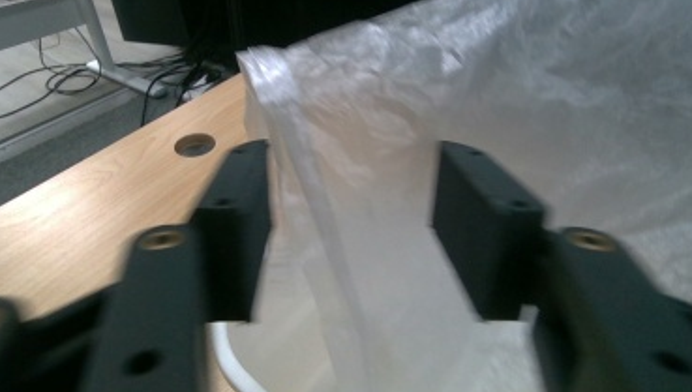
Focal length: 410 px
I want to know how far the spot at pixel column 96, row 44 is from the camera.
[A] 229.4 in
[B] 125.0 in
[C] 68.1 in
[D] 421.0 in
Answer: [C]
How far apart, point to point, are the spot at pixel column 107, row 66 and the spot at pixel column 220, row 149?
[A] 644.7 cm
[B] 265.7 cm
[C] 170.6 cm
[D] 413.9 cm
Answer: [C]
